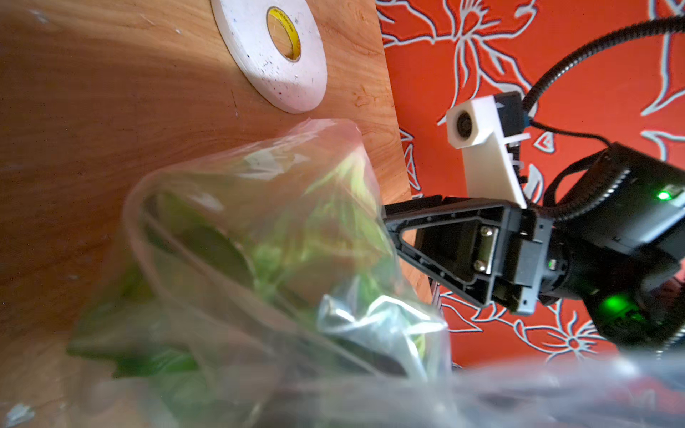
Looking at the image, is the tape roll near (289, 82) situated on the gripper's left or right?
left

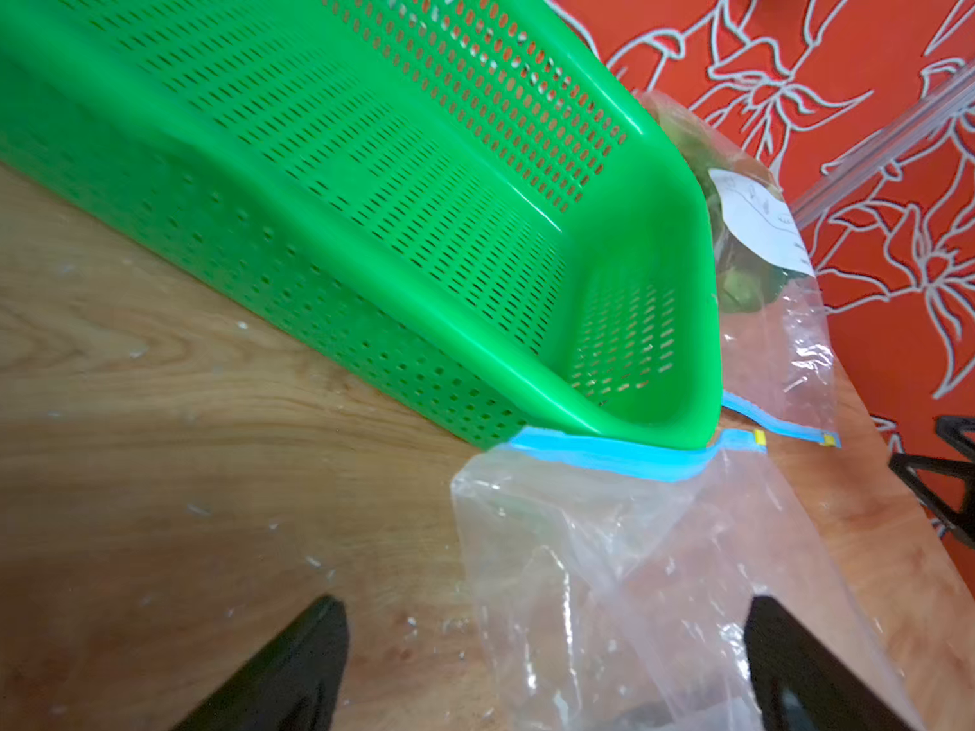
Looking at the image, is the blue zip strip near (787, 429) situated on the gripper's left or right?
right

